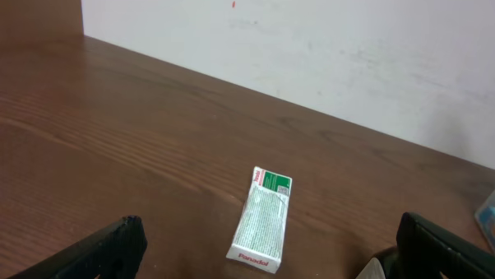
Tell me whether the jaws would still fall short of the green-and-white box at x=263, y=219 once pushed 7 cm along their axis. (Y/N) Y
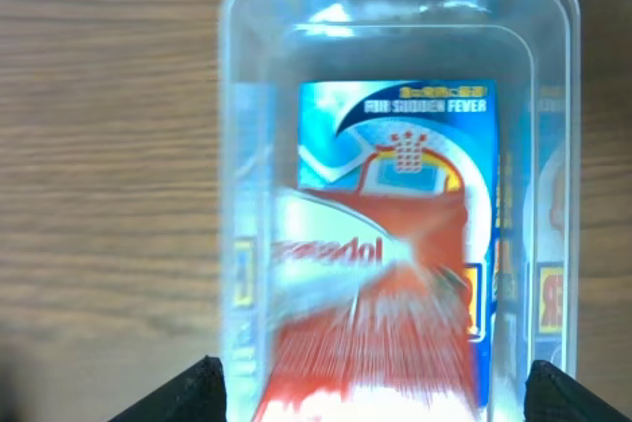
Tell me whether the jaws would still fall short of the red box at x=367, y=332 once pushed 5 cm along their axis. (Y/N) Y
